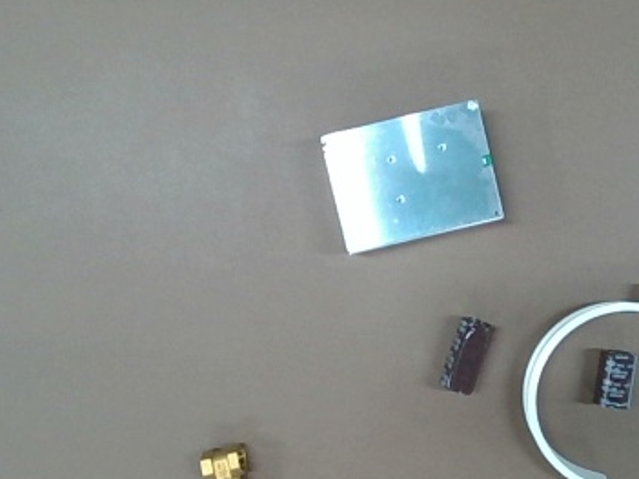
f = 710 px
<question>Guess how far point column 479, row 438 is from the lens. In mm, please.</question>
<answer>605mm</answer>
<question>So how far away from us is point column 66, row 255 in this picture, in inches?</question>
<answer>25.5in</answer>
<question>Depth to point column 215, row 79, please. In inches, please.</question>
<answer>24.7in</answer>
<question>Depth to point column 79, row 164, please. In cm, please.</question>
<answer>64.5cm</answer>
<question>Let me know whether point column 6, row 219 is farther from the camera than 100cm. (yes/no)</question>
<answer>no</answer>
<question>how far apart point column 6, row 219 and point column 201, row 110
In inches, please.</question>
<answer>7.8in</answer>
